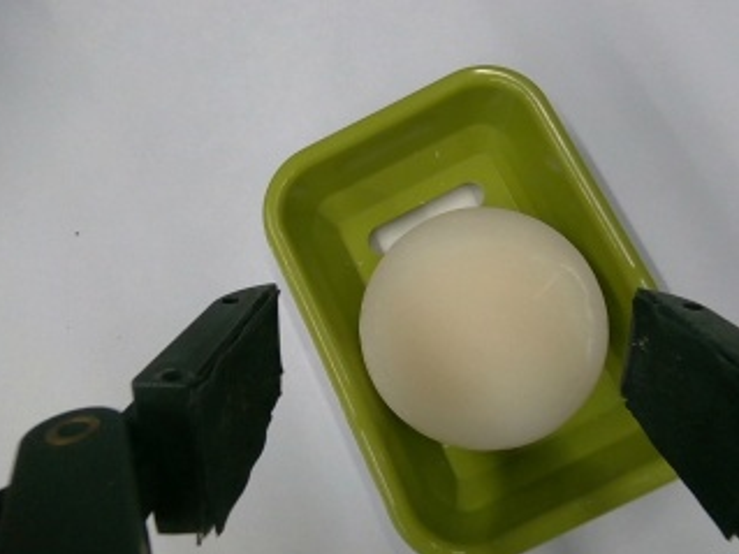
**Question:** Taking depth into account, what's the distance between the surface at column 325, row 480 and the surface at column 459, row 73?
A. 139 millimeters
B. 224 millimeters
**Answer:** A

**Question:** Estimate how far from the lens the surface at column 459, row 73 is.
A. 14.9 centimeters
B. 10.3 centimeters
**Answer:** A

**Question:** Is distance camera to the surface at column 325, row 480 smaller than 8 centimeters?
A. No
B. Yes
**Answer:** A

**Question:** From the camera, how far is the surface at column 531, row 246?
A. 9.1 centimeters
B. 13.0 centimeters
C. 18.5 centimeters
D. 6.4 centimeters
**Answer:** B

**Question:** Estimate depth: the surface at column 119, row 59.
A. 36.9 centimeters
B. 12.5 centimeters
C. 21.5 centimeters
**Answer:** C

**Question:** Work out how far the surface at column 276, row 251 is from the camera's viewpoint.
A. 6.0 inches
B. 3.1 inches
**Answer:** A

